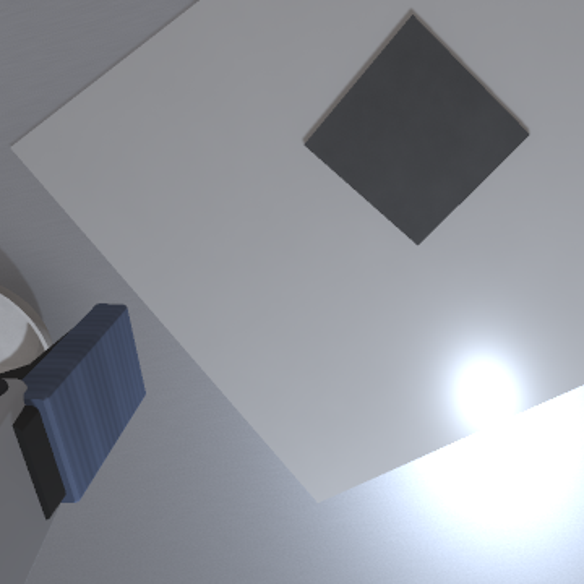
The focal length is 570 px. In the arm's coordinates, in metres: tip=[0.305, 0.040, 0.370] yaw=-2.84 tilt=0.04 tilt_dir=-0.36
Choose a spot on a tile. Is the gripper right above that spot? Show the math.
Tile: pixel (416, 133)
Where the gripper would land: (399, 120)
Offset right in the image ≈ 0.011 m
Offset up in the image ≈ -0.008 m
Image right, in the arm's axes = (cos(yaw), sin(yaw)) = (cos(-2.84), sin(-2.84)) = (-0.955, -0.297)
Image up, in the arm's axes = (-sin(yaw), cos(yaw)) = (0.297, -0.955)
Move = offset right × image right + offset up × image up = 0.011 × (-0.955, -0.297) + (-0.008) × (0.297, -0.955) = (-0.013, 0.004) m
Target = tip + move = (0.305, 0.040) + (-0.013, 0.004) = (0.292, 0.044) m
Length of the move = √((-0.013)² + 0.004²) = 0.014 m
Lined up (within 0.02 m)? 0.014 < 0.02, so yes
